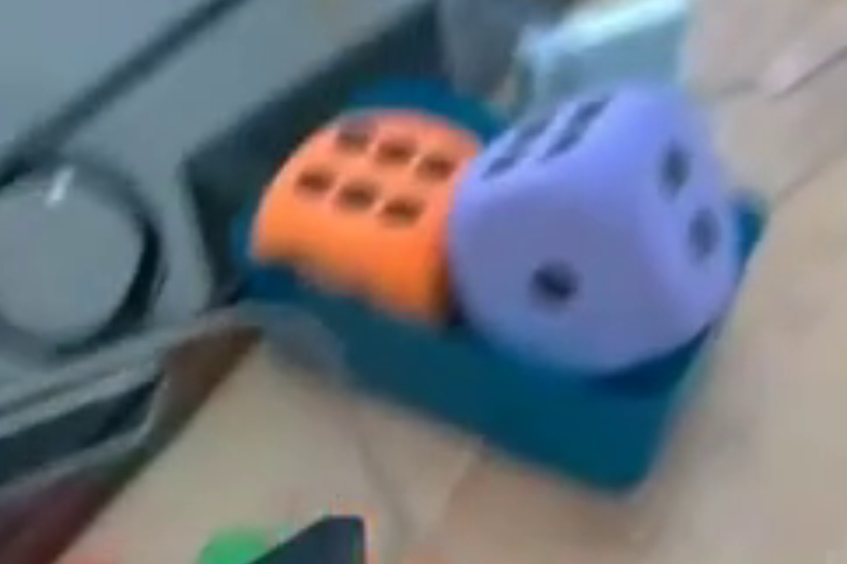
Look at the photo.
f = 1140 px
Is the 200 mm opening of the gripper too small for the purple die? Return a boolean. False
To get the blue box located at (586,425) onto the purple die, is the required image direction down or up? Up.
